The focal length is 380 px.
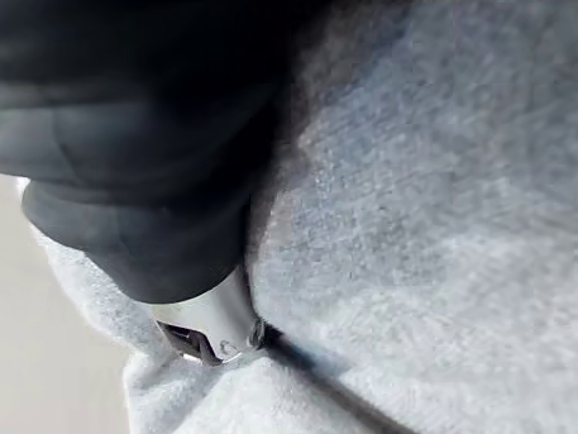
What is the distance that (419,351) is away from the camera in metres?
0.065

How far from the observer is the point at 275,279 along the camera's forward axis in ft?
0.245

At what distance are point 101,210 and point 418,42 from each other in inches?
2.30

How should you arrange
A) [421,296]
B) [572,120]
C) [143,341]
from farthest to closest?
[143,341]
[421,296]
[572,120]

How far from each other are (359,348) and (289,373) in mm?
23

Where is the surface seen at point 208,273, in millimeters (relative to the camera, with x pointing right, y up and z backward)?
(-17, -12, -77)

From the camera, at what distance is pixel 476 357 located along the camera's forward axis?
5.7cm

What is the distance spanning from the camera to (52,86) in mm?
54

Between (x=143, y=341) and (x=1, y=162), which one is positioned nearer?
(x=1, y=162)

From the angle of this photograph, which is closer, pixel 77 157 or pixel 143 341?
pixel 77 157

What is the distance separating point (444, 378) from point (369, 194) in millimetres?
34

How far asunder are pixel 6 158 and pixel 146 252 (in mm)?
27

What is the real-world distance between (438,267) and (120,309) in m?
0.084

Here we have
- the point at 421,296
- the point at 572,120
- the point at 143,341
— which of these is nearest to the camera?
the point at 572,120

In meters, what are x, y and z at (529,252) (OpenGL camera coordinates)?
(0.031, -0.005, -0.050)

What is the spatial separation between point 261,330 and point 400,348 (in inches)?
1.54

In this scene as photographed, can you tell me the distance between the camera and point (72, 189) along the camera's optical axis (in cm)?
6.8

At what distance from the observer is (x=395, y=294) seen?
0.077 metres

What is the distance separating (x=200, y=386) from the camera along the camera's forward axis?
0.106 metres

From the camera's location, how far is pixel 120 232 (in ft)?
0.233

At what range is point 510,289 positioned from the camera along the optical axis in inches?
2.07

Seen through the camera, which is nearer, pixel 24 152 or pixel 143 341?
pixel 24 152

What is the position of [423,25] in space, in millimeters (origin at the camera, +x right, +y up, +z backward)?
(17, 24, -49)
